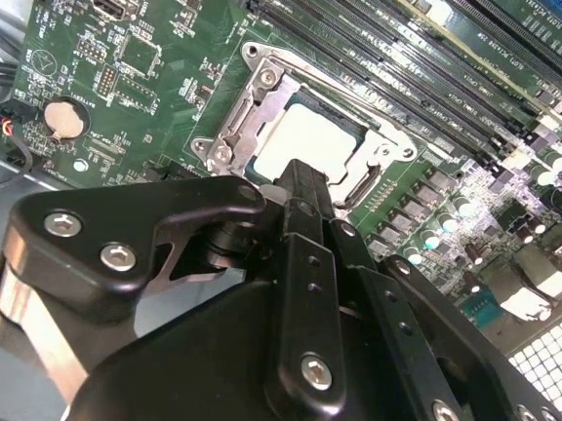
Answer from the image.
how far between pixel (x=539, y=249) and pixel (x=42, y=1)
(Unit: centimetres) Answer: Around 28.9 cm
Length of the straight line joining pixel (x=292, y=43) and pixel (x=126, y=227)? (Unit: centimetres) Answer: Around 13.5 cm
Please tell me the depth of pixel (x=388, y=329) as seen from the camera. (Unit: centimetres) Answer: Around 8.2 cm
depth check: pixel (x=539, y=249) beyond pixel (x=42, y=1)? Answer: Yes
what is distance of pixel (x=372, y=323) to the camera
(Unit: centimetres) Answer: Around 8.6 cm
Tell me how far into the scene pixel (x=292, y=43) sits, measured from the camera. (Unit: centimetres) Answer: Around 17.9 cm
